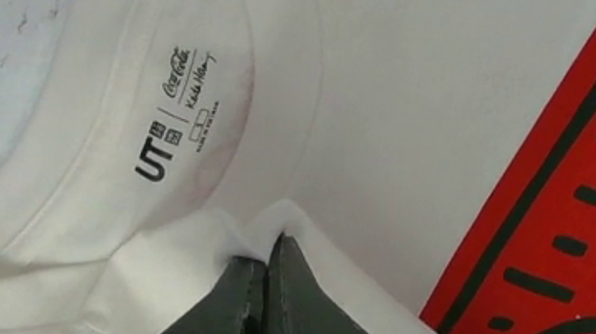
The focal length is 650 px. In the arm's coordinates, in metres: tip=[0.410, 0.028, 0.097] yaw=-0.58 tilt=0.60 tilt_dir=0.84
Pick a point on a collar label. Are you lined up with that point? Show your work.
Collar label: pixel (174, 113)
Spot straight below the gripper: (246, 160)
Offset right in the image ~ -0.024 m
Offset up in the image ~ 0.017 m
Image right, in the arm's axes = (cos(yaw), sin(yaw)) = (cos(-0.58), sin(-0.58)) = (0.836, -0.548)
Image up, in the arm's axes = (-sin(yaw), cos(yaw)) = (0.548, 0.836)
Move = offset right * image right + offset up * image up = -0.024 * (0.836, -0.548) + 0.017 * (0.548, 0.836) = (-0.011, 0.027) m
New position = tip + move = (0.410, 0.028) + (-0.011, 0.027) = (0.399, 0.055) m
Distance to move = sqrt((-0.011)**2 + 0.027**2) = 0.029 m
Lined up (within 0.02 m)? 0.029 >= 0.02, so no
